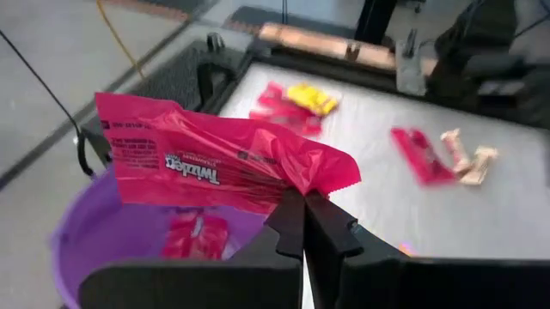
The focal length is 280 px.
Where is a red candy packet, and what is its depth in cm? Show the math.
Position in the image: (198, 159)
Edges: (112, 147), (357, 167)
Size in the image = √((357 − 112)² + (167 − 147)²) = 246 px
Actual size ≈ 10.4 cm
Distance from the camera = focal length × actual size / size in the image = 280 × 10.4 / 246 = 11.8 cm
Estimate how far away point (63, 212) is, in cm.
119.2
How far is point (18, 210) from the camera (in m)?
1.178
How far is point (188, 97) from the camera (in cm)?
88.1
